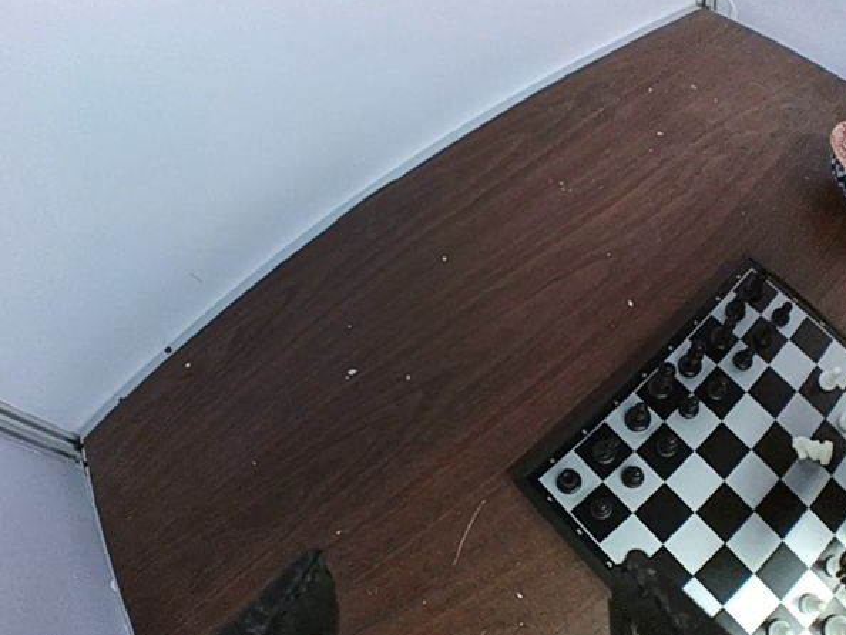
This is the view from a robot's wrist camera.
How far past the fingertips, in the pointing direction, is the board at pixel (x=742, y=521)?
Along the gripper's pointing direction, the board lies ahead of the fingertips by 138 millimetres.
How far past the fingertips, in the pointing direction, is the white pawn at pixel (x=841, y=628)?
Along the gripper's pointing direction, the white pawn at pixel (x=841, y=628) lies ahead of the fingertips by 52 millimetres.
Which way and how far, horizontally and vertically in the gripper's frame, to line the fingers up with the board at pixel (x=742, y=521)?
The alignment correction needed for the board at pixel (x=742, y=521) in the gripper frame is 189 millimetres to the right and 152 millimetres down.
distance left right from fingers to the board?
The arm's lateral step to align the jaws with the board is 189 millimetres to the right.
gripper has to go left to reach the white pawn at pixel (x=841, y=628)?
No.
